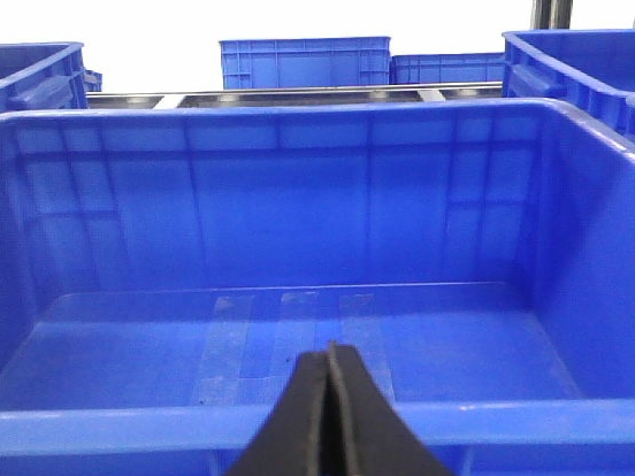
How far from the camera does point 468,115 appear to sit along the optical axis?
0.407 meters

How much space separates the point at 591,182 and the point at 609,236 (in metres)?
0.038

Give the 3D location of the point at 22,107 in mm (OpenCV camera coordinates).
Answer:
(-274, -121, 533)

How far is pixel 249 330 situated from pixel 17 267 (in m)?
0.176

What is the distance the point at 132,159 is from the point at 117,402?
0.572 feet

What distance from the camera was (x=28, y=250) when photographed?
1.431ft

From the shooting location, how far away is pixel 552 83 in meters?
0.513

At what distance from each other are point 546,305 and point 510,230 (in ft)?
0.223

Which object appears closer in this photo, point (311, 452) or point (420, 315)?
point (311, 452)

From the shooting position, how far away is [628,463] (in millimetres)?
153

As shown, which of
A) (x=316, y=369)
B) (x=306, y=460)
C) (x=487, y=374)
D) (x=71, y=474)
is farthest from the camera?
(x=487, y=374)

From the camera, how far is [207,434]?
14.6 cm

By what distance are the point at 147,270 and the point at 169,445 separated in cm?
34.2

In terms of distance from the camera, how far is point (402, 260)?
0.463 metres

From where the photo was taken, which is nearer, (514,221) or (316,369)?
(316,369)

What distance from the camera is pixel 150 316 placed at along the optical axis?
450 mm

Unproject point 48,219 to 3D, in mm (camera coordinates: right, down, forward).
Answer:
(-209, -15, 446)

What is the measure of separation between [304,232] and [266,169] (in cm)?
6.1

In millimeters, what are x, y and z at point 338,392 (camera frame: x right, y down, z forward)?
(4, 26, 93)

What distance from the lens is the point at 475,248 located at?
45.8cm

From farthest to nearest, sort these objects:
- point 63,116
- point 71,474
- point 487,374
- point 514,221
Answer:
1. point 514,221
2. point 63,116
3. point 487,374
4. point 71,474

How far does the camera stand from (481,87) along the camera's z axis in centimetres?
98.5

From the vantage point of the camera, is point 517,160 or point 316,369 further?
point 517,160
